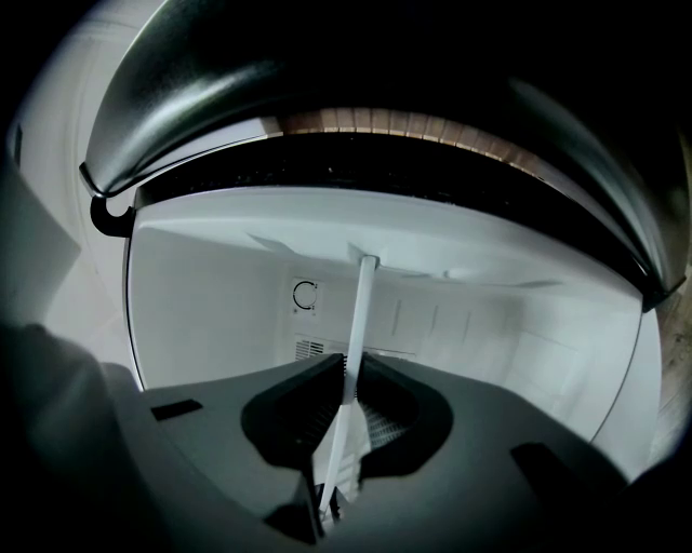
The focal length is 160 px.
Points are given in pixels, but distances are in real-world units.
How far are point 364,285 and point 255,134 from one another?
64.0cm

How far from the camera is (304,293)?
0.250m

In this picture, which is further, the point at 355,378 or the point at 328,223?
the point at 355,378

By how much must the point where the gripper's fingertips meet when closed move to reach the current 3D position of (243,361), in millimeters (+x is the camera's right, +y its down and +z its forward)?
(-133, 63, 74)

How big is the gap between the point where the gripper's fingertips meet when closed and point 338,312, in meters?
0.137

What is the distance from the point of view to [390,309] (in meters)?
0.238

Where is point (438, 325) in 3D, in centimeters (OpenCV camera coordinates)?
(13.7, 7.9, 22.7)

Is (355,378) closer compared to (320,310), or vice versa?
(355,378)

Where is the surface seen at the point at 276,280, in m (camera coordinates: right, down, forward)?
(-0.111, 0.009, 0.237)

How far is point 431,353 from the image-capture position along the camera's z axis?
227 millimetres

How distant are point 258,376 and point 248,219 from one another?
0.232 feet

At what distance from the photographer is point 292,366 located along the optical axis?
79mm

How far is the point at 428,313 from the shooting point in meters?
0.229

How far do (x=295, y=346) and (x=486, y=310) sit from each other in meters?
0.317

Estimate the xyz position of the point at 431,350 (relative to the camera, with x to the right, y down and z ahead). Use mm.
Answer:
(130, 120, 227)

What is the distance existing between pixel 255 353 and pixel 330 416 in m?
0.170

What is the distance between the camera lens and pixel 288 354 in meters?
0.256

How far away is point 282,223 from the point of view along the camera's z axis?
0.055 meters

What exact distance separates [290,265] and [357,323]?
7.54 inches

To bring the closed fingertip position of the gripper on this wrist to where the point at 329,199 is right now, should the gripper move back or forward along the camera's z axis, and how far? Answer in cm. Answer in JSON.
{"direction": "back", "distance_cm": 6.0}

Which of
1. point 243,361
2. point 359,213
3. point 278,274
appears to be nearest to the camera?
point 359,213

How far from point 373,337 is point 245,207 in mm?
241

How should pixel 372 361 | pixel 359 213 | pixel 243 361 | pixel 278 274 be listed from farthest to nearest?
1. pixel 278 274
2. pixel 243 361
3. pixel 372 361
4. pixel 359 213

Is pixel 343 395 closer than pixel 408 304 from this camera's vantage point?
Yes

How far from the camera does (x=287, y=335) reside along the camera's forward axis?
255mm

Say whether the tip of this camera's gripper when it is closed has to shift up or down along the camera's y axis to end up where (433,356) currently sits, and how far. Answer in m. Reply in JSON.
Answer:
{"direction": "down", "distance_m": 0.078}

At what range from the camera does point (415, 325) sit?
23.2 centimetres
